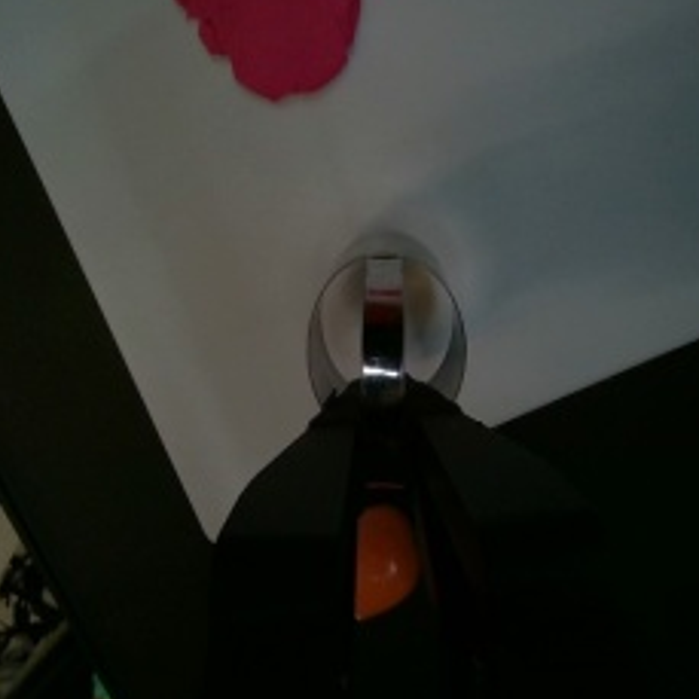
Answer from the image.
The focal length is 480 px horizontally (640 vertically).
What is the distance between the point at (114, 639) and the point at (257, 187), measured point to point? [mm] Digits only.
224
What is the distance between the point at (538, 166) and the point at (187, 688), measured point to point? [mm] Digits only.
289
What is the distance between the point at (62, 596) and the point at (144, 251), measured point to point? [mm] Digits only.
175
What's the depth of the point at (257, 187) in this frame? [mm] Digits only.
205
